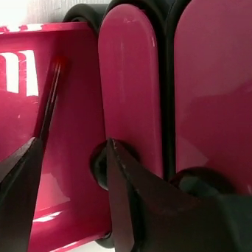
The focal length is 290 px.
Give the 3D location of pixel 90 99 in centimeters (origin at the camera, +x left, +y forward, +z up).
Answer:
(3.1, 24.8, 2.3)

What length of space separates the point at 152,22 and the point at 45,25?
0.247 ft

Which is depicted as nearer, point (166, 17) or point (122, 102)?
point (166, 17)

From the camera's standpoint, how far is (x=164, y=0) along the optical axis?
142 mm

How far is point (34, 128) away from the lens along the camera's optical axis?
0.737ft

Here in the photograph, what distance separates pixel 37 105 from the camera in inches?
8.75

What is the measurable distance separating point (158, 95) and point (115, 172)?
0.193 ft

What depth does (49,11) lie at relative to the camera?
8.73 inches

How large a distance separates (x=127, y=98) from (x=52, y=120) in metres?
0.088

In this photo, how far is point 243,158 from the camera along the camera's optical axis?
0.390 feet

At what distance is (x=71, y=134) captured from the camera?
0.245m

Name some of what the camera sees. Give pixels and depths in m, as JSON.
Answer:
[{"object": "thin red pen", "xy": [50, 99], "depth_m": 0.225}]

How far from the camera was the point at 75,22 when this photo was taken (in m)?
0.194

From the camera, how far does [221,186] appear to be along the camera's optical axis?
0.403 feet

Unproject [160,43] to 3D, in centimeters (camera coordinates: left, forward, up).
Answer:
(-1.7, 14.6, 4.1)

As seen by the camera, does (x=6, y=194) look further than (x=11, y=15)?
No

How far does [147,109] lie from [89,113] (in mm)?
102

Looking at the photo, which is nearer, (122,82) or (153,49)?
(153,49)
